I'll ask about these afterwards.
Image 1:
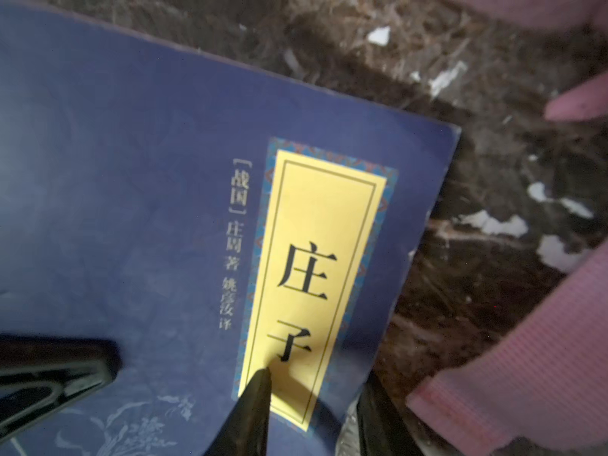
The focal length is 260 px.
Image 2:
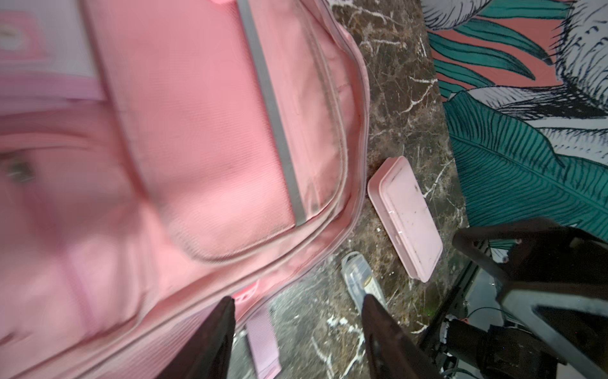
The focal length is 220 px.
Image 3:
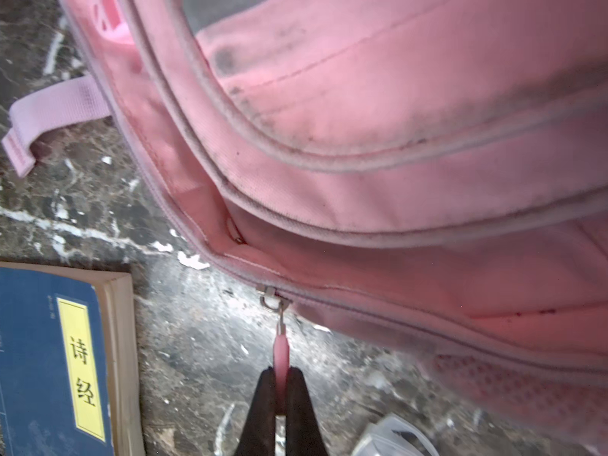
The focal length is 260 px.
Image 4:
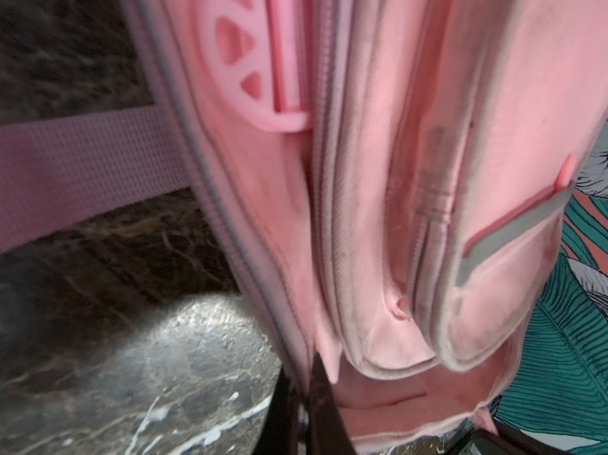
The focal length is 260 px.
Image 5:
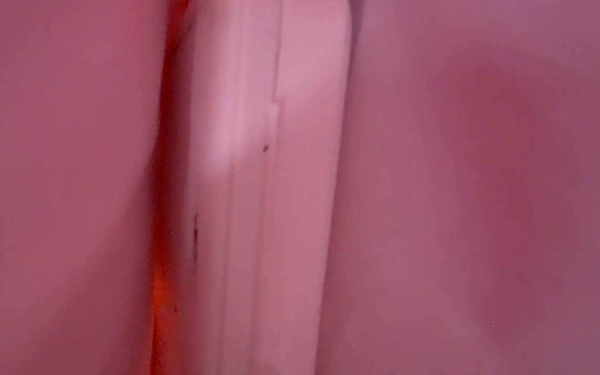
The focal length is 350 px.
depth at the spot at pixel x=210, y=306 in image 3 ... 15.3 cm
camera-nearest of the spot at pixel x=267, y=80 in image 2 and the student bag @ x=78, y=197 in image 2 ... the student bag @ x=78, y=197 in image 2
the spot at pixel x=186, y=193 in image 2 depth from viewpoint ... 14.0 cm
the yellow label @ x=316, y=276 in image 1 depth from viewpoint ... 8.0 cm
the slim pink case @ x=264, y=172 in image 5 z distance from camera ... 7.1 cm
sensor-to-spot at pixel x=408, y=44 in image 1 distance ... 7.4 cm
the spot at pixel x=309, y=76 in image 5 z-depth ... 7.2 cm
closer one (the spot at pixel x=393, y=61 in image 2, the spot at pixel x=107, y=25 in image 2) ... the spot at pixel x=107, y=25 in image 2
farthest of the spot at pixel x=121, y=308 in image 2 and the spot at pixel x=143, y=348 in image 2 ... the spot at pixel x=143, y=348 in image 2
